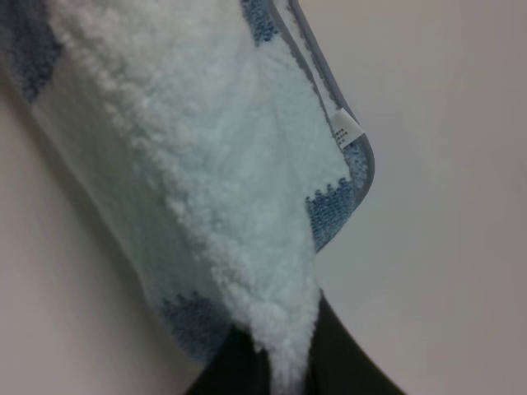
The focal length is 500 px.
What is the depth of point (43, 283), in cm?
25.4
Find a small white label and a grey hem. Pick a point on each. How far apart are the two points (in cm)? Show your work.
Small white label: pixel (346, 127), depth ≈ 30.4 cm
Grey hem: pixel (370, 165), depth ≈ 32.3 cm
Difference in the image plane ≈ 2.9 cm
Depth difference = 32.3 − 30.4 = 1.9 cm
Straight-line distance = √(difference in the image plane² + depth difference²) = √(2.9² + 1.9²) = 3.5 cm
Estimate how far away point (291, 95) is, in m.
0.269
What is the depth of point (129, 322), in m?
0.276
